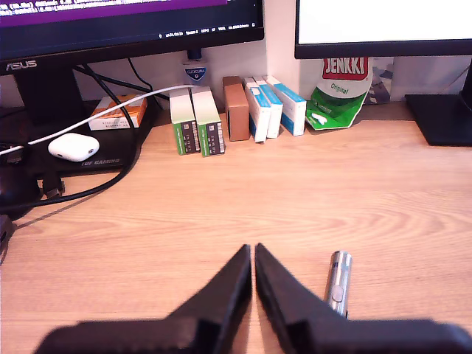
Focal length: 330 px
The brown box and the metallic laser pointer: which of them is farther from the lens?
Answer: The brown box
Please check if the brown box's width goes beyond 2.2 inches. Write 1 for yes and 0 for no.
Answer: 0
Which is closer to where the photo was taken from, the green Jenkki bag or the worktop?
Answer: The worktop
